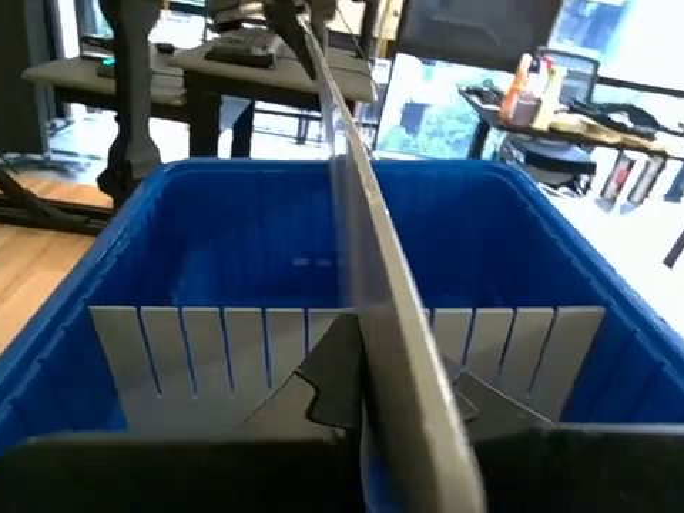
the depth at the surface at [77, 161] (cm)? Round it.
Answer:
The distance from the camera to the surface at [77, 161] is 261 cm.
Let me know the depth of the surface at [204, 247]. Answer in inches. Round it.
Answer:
The camera is separated from the surface at [204, 247] by 22 in.
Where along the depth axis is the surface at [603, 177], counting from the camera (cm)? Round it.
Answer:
The distance between the lens and the surface at [603, 177] is 321 cm.
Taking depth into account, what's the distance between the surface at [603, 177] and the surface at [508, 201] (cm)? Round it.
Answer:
Between the surface at [603, 177] and the surface at [508, 201], the distance is 314 cm.
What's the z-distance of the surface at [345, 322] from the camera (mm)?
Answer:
The surface at [345, 322] sits 98 mm from the camera.
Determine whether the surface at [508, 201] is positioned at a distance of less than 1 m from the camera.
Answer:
yes
